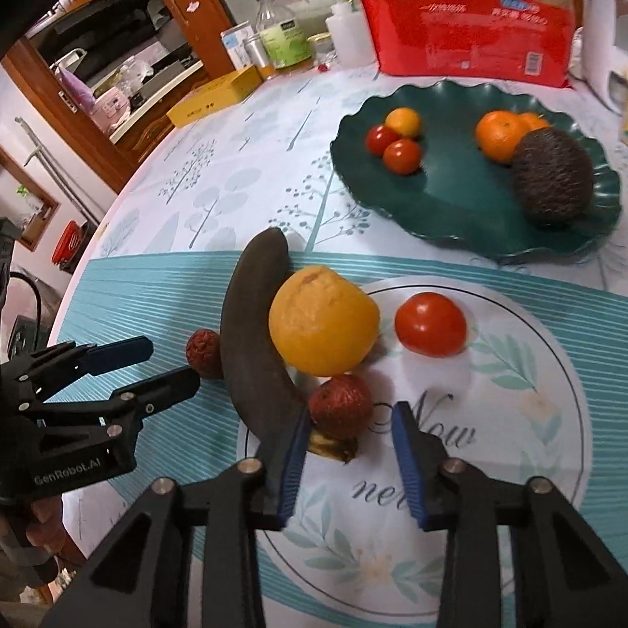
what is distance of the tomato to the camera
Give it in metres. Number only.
0.135

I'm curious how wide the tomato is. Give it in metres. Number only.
0.036

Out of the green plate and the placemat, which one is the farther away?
green plate

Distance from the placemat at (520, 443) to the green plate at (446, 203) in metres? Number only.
0.159

